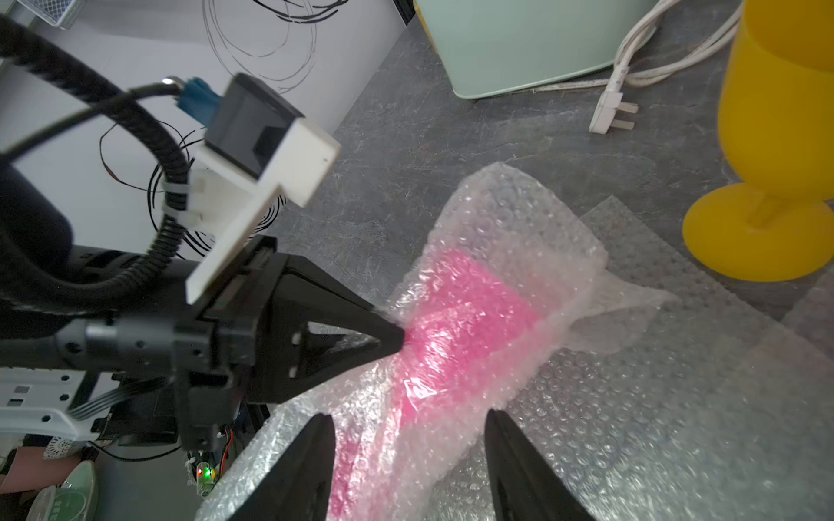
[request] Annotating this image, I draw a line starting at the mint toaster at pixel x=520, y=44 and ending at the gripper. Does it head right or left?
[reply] left
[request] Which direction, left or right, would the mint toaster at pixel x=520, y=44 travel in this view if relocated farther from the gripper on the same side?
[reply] right
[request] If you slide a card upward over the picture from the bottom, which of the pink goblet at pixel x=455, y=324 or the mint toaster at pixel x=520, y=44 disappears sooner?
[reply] the pink goblet
